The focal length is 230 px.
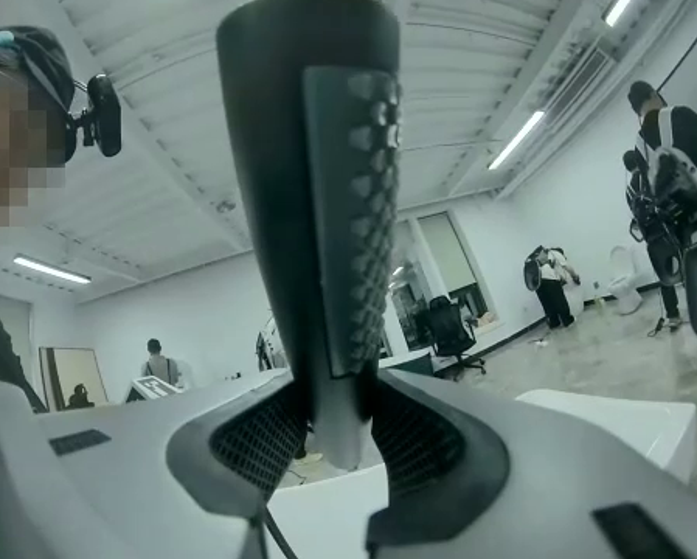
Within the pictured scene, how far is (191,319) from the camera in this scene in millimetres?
3334

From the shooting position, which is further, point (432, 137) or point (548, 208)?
point (548, 208)

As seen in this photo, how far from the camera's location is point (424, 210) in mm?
4076

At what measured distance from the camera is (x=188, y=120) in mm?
1354

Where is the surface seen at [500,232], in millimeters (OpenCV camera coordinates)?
(2929, -857, 4001)

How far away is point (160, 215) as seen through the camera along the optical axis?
2253 millimetres

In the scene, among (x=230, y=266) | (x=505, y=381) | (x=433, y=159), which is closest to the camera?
(x=505, y=381)

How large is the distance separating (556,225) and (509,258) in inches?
40.90

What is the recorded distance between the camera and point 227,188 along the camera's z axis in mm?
2308

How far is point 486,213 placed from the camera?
4079mm

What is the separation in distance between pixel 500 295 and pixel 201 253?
510.6cm

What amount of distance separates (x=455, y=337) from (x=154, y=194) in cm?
418.5

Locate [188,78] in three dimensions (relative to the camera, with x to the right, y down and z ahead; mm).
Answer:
(-1081, -1330, 1049)

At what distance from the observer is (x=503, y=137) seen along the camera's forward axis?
253.2 centimetres

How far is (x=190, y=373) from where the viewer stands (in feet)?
10.333

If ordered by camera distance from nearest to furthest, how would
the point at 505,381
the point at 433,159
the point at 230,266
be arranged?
1. the point at 505,381
2. the point at 433,159
3. the point at 230,266

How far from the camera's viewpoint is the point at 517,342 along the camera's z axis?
10.932 feet

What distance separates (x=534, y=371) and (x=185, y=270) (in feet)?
16.717

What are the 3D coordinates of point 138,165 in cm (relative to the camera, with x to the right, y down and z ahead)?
(-187.5, -97.6, 150.6)

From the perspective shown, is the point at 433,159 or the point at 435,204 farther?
the point at 435,204

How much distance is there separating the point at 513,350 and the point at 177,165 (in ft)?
15.748

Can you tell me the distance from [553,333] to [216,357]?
201.01 inches

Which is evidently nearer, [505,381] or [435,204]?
[505,381]
